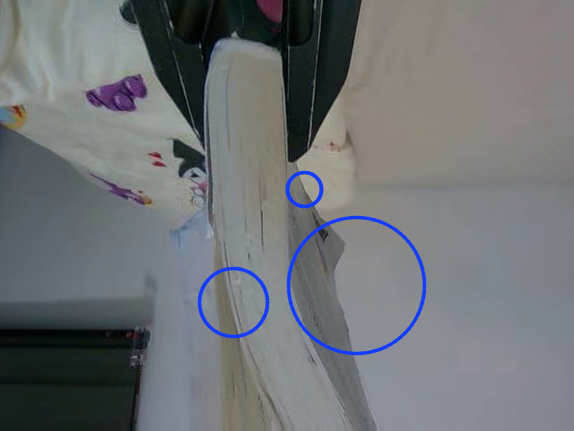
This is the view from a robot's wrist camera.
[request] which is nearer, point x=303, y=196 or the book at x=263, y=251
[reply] book at x=263, y=251
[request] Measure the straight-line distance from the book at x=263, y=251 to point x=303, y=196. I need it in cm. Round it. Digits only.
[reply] 6
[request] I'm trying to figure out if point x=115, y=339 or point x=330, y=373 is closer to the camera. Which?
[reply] point x=330, y=373
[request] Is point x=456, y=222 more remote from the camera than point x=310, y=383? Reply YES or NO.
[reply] YES.
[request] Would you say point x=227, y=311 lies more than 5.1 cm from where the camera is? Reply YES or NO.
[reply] YES.
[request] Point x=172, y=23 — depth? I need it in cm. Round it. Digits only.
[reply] 6
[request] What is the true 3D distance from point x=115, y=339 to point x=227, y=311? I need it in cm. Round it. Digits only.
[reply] 91
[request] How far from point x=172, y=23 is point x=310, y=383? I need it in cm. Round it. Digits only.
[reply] 7
